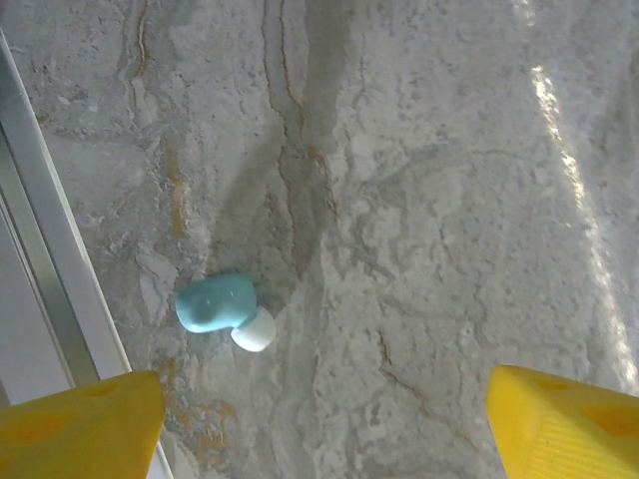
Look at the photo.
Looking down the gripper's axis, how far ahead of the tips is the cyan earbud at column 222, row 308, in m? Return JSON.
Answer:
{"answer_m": 0.016}
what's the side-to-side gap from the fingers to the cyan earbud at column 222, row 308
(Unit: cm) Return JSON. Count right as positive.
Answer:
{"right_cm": -2.7}
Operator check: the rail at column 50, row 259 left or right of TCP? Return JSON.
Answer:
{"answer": "left"}
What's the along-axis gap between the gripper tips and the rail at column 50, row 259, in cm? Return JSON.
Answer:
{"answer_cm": 3.1}
